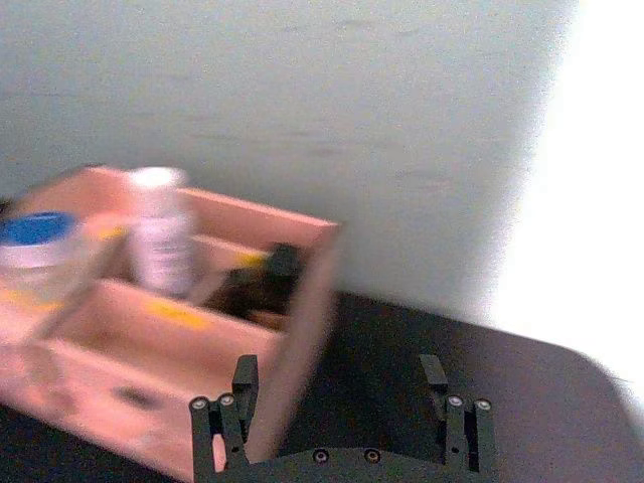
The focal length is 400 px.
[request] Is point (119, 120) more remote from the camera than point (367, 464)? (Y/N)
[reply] Y.
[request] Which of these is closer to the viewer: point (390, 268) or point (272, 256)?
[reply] Point (272, 256).
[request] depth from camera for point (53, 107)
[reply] ~48.9 centimetres.
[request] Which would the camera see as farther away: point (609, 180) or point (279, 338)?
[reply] Point (609, 180).
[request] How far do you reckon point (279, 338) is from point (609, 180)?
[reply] ~31.8 centimetres.
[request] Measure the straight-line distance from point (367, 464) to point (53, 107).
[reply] ~56.5 centimetres.
